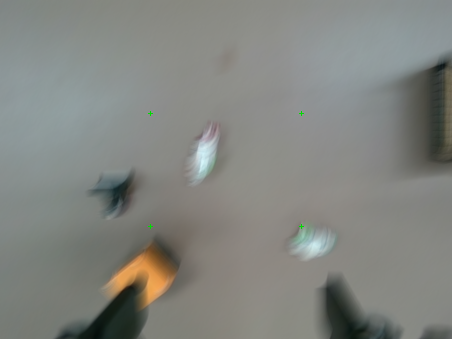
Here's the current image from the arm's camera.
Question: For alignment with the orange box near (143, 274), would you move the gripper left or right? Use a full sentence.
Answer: In the photo, the orange box near (143, 274) is found to the left of the gripper.

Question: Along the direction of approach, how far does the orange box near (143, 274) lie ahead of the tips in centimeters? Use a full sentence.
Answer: The fingertips would draw even with the orange box near (143, 274) after a forward move of 32.0 cm.

